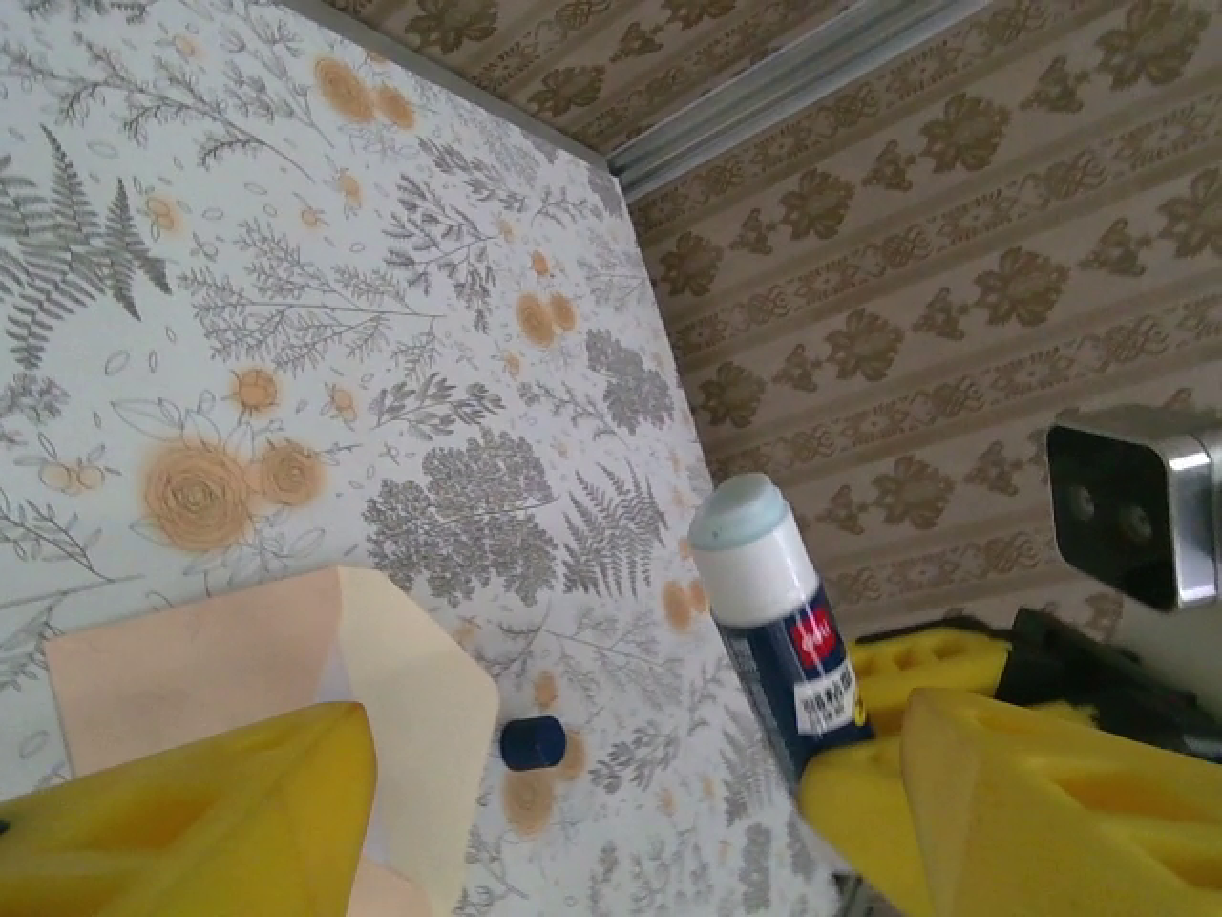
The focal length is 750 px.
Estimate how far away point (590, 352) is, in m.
0.58
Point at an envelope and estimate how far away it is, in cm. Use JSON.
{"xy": [163, 679], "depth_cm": 25.5}
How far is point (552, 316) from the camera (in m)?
0.55
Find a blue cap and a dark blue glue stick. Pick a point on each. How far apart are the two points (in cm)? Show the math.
Blue cap: at (531, 744), depth: about 36.9 cm
Dark blue glue stick: at (774, 619), depth: about 15.2 cm
Difference in the image plane: about 13.2 cm
Depth difference = 36.9 - 15.2 = 21.7 cm
Straight-line distance = sqrt(difference in the image plane^2 + depth difference^2) = sqrt(13.2^2 + 21.7^2) = 25.4 cm
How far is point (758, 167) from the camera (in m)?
0.72
